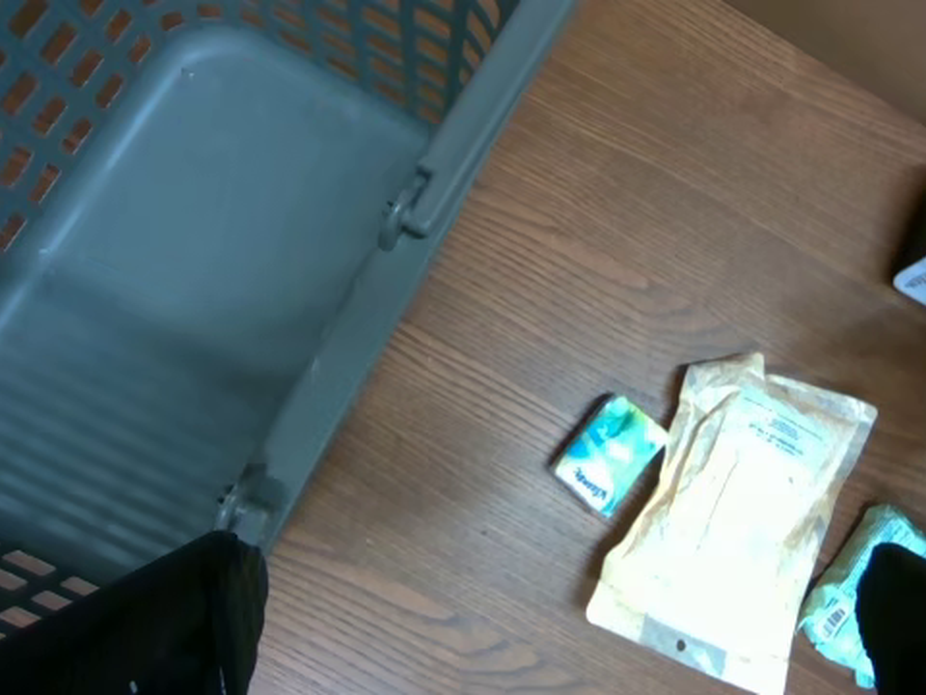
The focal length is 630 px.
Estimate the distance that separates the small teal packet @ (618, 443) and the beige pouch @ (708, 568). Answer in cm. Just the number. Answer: 10.8
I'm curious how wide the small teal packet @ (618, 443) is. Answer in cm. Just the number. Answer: 5.0
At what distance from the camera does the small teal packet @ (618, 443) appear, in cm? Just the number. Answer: 44.0
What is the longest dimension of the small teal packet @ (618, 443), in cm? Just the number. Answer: 7.3
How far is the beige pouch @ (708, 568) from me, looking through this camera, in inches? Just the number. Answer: 17.2
